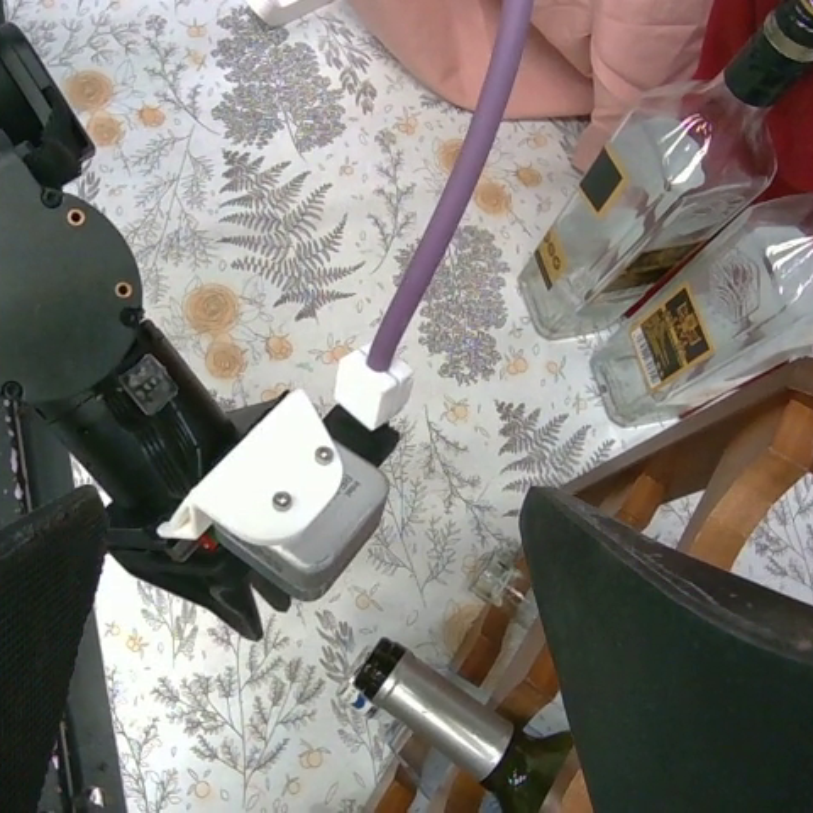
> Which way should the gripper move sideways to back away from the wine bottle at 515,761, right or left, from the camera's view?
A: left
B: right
A: left
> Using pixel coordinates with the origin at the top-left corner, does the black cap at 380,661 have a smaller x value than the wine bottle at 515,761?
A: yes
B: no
A: yes
